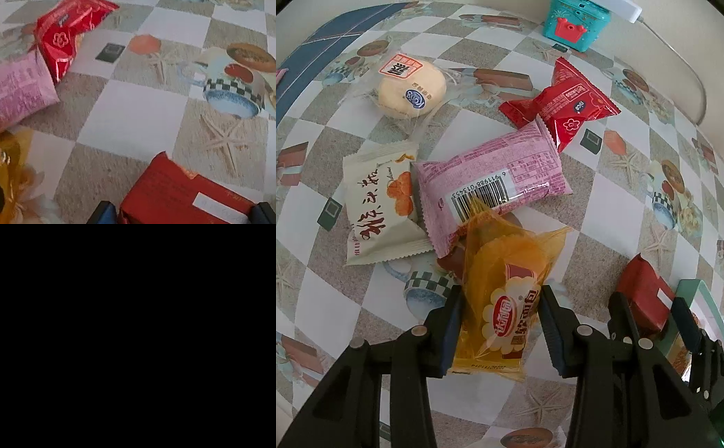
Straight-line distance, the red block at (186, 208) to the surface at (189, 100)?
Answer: approximately 0.092 meters
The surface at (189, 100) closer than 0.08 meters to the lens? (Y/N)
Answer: N
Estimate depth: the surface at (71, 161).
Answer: approximately 0.152 meters
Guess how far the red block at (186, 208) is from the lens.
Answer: approximately 0.105 meters
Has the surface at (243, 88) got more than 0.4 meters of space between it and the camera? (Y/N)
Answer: N
